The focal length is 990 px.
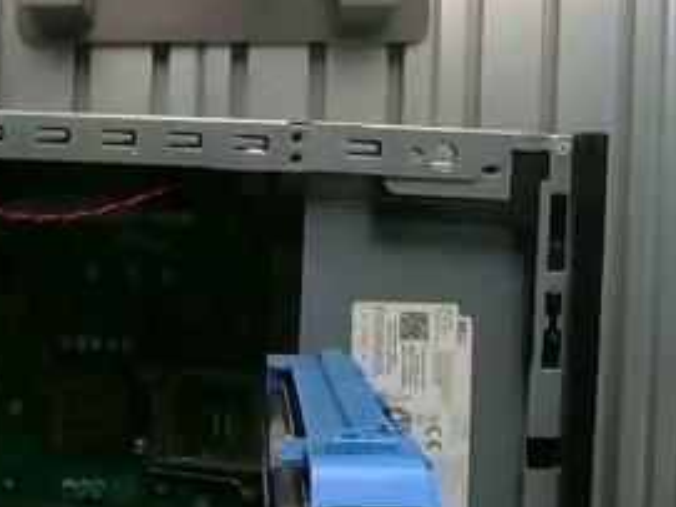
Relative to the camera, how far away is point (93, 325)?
47.7 cm

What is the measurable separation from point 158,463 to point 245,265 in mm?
105

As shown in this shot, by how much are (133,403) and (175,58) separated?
0.568 ft

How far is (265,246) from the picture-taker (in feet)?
1.577

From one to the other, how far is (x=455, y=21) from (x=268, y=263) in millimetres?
157

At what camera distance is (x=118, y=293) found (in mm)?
477

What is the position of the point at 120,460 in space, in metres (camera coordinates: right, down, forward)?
(-0.107, 0.101, 0.481)

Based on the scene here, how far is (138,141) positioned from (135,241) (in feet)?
0.524

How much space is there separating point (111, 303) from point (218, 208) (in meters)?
0.070

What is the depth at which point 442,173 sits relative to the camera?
1.095ft

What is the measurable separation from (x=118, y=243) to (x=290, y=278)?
8.6 cm

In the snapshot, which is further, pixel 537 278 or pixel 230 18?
pixel 230 18

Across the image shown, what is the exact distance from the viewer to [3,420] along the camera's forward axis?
18.74 inches

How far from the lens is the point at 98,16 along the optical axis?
1.589 feet

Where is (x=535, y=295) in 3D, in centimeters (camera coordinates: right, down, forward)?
(6.7, 1.4, 34.4)

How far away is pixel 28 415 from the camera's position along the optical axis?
477 millimetres

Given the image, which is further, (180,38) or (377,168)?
(180,38)

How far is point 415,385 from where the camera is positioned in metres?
0.350

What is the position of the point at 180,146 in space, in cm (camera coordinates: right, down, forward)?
(-5.2, -3.6, 32.5)

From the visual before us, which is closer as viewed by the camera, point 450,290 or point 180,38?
point 450,290

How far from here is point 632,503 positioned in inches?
20.60
